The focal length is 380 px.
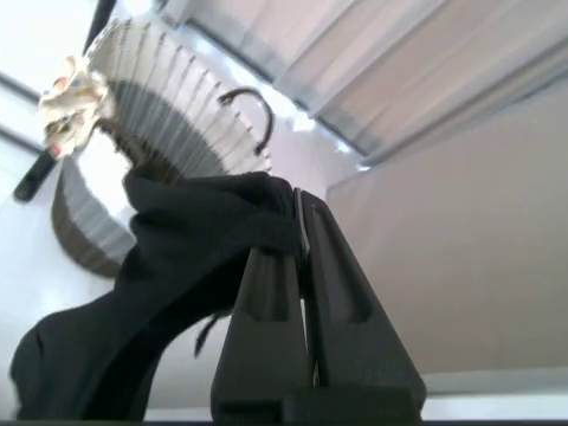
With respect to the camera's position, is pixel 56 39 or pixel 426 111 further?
pixel 426 111

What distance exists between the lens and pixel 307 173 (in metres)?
1.587

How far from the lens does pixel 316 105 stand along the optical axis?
1.667 m

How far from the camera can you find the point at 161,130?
929mm

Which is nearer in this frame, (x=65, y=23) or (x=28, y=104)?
(x=28, y=104)

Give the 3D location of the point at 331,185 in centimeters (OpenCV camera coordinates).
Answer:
(20.0, -11.9, 166.4)

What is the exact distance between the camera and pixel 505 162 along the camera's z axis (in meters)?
1.105

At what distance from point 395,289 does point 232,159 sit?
2.023ft

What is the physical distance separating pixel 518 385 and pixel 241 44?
1.414 m

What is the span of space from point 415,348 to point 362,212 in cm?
55.3

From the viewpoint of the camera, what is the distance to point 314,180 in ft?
5.250

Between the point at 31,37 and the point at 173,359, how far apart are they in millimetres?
998

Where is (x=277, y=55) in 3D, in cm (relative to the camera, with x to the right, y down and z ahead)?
(-3.0, -63.9, 154.7)

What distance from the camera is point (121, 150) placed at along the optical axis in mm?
577

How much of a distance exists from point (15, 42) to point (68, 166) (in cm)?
63.5

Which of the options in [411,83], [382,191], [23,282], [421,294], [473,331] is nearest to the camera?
[23,282]

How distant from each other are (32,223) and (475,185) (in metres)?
1.185

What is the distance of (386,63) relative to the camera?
1.534m

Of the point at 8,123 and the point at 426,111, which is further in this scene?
the point at 426,111

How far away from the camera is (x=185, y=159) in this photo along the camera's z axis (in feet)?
3.134

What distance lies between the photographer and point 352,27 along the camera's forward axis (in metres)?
1.431

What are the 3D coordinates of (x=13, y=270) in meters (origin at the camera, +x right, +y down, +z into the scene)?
(-0.610, 0.129, 0.815)

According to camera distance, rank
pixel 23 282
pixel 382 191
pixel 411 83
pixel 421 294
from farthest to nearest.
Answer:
pixel 411 83 → pixel 382 191 → pixel 421 294 → pixel 23 282
